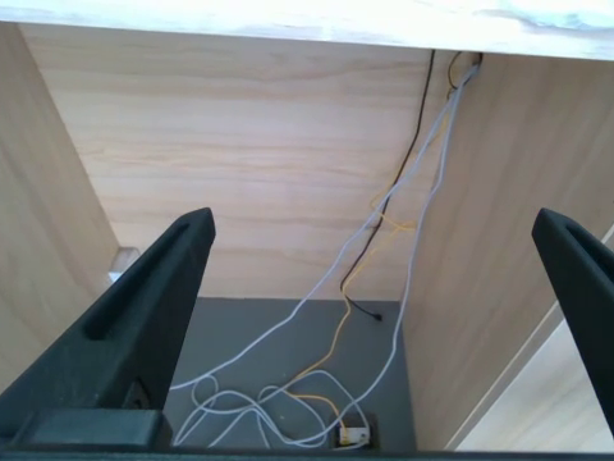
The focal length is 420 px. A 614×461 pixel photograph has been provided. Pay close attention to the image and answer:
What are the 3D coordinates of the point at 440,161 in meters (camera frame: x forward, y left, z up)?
(0.861, -0.279, 0.141)

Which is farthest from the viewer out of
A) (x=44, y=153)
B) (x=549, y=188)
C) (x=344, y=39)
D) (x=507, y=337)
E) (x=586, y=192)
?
(x=44, y=153)

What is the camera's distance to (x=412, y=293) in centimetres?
108.0

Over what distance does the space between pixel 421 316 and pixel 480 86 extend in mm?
541

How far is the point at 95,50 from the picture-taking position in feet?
2.57

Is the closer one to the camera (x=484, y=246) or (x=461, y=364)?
(x=484, y=246)

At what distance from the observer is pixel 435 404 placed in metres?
0.86

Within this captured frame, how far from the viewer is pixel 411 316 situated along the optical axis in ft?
3.57

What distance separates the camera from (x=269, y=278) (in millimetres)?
1194

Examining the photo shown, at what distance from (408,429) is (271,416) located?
336 mm

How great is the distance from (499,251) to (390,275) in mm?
575

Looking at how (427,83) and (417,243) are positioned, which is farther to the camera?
(417,243)

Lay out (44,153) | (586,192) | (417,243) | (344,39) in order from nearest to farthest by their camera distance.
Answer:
(344,39) < (586,192) < (44,153) < (417,243)

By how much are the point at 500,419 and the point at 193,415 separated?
721mm

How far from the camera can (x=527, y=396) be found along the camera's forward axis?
58.2 centimetres

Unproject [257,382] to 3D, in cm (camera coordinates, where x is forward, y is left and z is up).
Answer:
(108.6, 12.2, -38.7)

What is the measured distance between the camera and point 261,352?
3.711 feet

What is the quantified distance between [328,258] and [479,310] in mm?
518

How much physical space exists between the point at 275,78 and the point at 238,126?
0.420 feet

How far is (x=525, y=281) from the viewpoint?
1.713ft

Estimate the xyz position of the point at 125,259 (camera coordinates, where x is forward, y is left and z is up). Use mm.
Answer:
(1109, 450, -74)

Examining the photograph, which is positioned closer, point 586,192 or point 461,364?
point 586,192

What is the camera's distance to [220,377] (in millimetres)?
1096
